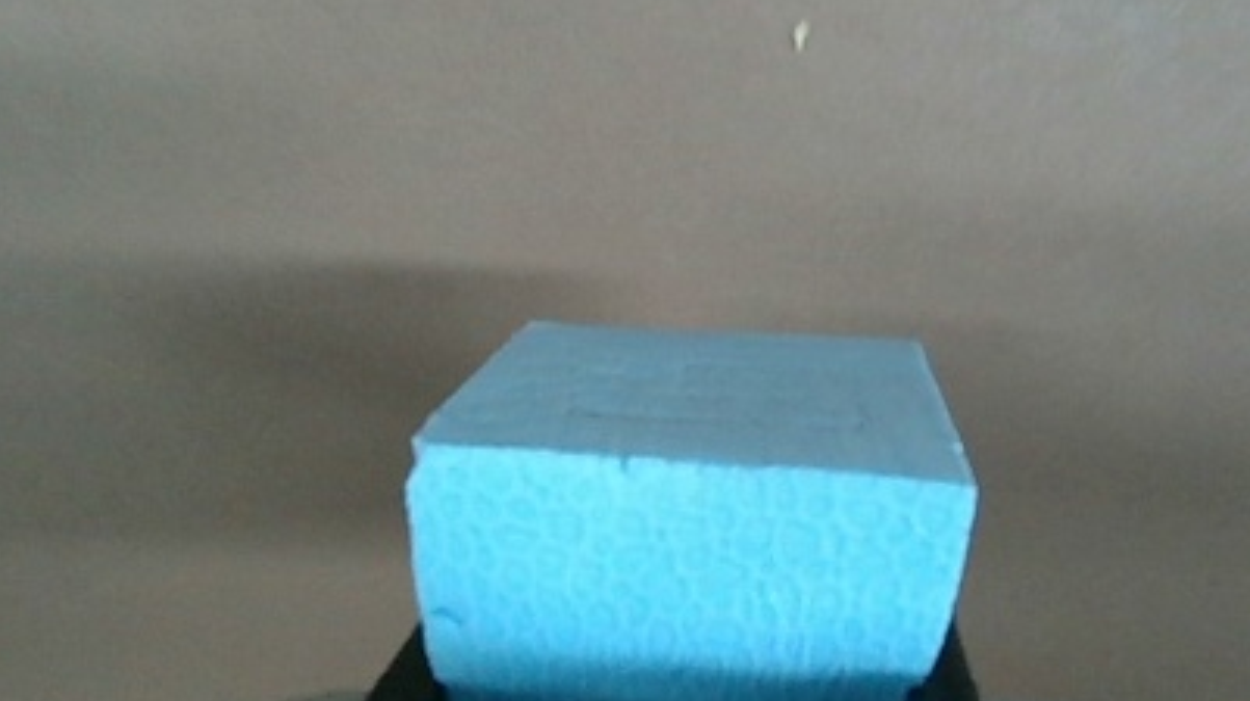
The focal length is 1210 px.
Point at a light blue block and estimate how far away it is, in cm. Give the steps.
Location: (693, 537)
Endpoints: (431, 644), (939, 644)
Apparent span = 939 - 431 = 508 px
Real span ≈ 5.4 cm
Depth = focal length × real span / apparent span = 1210 × 5.4 / 508 = 12.9 cm
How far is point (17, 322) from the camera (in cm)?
26.1
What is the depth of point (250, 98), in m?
0.264
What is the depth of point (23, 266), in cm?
26.0
